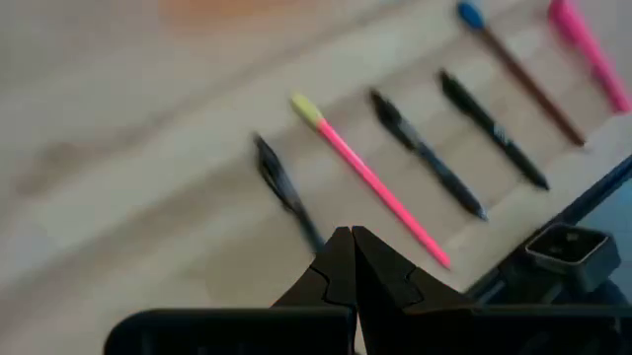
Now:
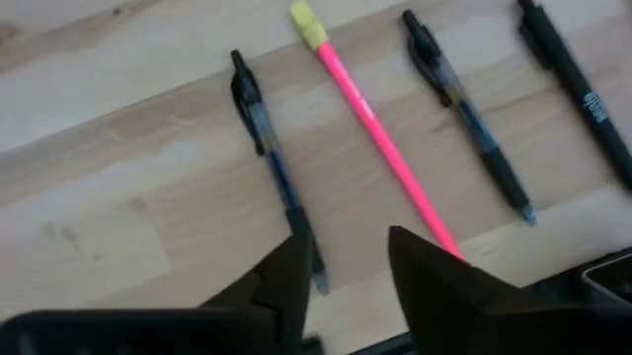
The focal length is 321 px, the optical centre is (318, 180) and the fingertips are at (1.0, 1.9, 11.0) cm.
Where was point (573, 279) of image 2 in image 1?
[519, 254]
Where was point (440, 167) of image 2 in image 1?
[417, 192]
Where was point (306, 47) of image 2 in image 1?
[305, 123]
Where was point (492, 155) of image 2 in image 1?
[448, 178]
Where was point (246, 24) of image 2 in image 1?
[258, 112]
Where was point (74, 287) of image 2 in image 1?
out of view
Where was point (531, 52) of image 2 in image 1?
[454, 104]
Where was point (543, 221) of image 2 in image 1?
[492, 216]
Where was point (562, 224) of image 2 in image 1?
[504, 216]
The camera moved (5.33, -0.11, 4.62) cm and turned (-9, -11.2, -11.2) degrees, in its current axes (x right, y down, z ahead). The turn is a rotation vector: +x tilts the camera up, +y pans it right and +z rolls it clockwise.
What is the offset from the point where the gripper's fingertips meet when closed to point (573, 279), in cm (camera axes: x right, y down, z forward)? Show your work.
In image 1: (519, 254)
Lens distortion: small
Corrected for the turn = (519, 254) rotated by (9, 11.2, 11.2) degrees = (593, 258)
Shift in y = 258 - 279 = -21 px
Pixels from centre = 258 - 180 = 78 px
Depth = (focal length × move down - pixels from centre × move ahead) / shift = (321 × (-0.11) - 78 × 4.62) / (-21) = (-35.31 - 360.36) / (-21) = -395.67 / (-21) = 18.8 cm
Right of the camera ≈ 15.1 cm
Down from the camera ≈ 5.9 cm
From the fingertips = (right, down, depth) - fingertips = (15.1, 5.9, 18.8) - (1.0, 1.9, 11.0) = (14.1, 4.0, 7.8) cm
Between the fingers? no
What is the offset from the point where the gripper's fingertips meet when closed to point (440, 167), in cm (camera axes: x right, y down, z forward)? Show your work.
In image 1: (417, 192)
Lens distortion: small
Corrected for the turn = (417, 192) rotated by (9, 11.2, 11.2) degrees = (491, 168)
Shift in x = 491 - 440 = 51 px
Pixels from centre = 491 - 318 = 173 px
Depth = (focal length × move right - pixels from centre × move ahead) / shift = (321 × 5.33 - 173 × 4.62) / 51 = (1710.93 - 799.26) / 51 = 911.67 / 51 = 17.9 cm
Right of the camera = (x - centre x) × depth / focal length = (440 - 318) × 17.9 / 321 = 6.8 cm
Down from the camera = (y - centre y) × depth / focal length = (167 - 180) × 17.9 / 321 = -0.7 cm
From the fingertips = (right, down, depth) - fingertips = (6.8, -0.7, 17.9) - (1.0, 1.9, 11.0) = (5.8, -2.6, 6.9) cm
Between the fingers? no
